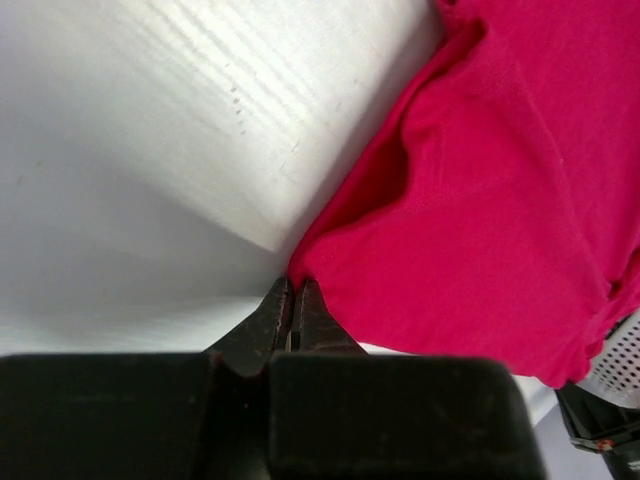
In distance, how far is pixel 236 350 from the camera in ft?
0.26

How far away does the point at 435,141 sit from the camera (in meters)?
0.14

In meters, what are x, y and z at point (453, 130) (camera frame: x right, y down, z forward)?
(0.053, -0.043, 0.147)

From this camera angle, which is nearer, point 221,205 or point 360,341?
point 221,205

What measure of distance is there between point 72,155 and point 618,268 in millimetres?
425

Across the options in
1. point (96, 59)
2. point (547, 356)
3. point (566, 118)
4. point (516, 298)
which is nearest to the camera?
point (96, 59)

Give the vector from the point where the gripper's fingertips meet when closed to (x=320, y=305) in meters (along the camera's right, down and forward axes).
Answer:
(0.008, 0.001, -0.037)

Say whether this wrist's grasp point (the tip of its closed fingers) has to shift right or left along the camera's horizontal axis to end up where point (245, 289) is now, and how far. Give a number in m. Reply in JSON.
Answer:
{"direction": "left", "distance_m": 0.019}

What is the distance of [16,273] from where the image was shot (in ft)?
0.32

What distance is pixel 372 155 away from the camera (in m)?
0.13

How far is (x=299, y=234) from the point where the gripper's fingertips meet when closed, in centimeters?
2.2

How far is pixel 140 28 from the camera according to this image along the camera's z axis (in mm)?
83

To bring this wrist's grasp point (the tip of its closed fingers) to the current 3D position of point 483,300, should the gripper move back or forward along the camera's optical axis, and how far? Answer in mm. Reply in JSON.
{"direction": "forward", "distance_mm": 98}

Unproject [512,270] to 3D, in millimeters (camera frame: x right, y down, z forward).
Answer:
(125, 17, 243)

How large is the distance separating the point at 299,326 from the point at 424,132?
0.08 m

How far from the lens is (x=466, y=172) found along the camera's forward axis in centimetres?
16.2

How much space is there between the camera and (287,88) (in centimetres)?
10.8

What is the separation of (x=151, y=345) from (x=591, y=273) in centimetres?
32.4

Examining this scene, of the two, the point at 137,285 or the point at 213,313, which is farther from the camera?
the point at 213,313

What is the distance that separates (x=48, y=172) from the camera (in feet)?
0.29

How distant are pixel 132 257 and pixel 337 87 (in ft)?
0.25

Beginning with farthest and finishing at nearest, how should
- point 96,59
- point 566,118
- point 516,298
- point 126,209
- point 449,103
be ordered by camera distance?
1. point 516,298
2. point 566,118
3. point 449,103
4. point 126,209
5. point 96,59

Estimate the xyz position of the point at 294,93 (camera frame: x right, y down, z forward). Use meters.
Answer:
(-0.005, -0.042, 0.110)

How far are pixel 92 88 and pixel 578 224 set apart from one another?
284mm

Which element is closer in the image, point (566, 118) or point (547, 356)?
point (566, 118)

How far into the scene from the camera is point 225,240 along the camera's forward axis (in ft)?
0.41

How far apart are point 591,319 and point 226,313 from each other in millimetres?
390
